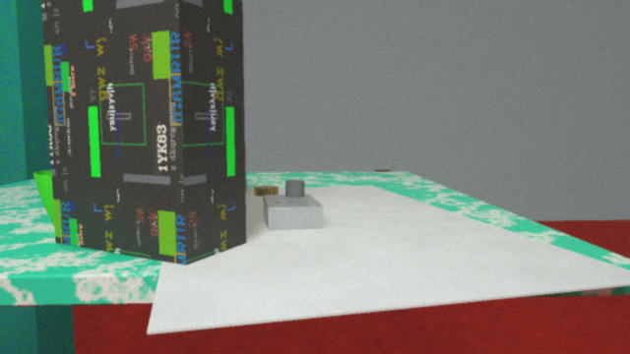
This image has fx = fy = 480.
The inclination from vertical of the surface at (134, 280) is 3°.
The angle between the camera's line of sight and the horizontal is 6°.
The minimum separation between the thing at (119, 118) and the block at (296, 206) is 6.6 cm.
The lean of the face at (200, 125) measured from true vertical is 0°.
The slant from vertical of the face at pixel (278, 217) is 0°.
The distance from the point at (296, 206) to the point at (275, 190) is 28.8 cm.
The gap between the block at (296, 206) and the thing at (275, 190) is 17.6 cm.
